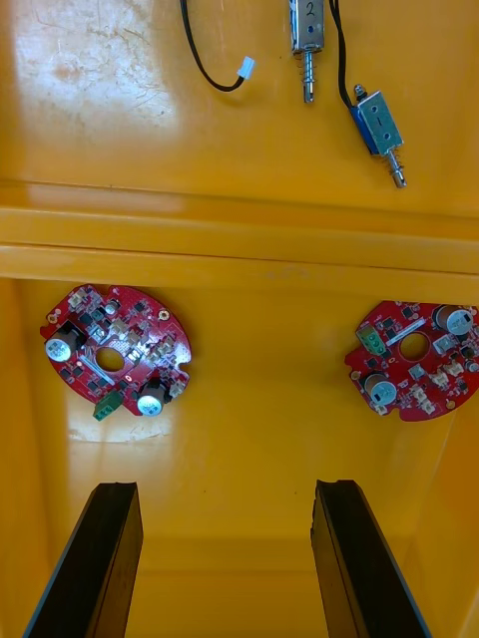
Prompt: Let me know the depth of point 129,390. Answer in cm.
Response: 25.7 centimeters

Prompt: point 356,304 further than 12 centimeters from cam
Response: yes

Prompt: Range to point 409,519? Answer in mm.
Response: 321 millimeters

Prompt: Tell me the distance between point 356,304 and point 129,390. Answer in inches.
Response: 6.2 inches

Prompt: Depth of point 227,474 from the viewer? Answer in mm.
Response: 294 millimeters

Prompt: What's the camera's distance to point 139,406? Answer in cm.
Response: 24.0 centimeters

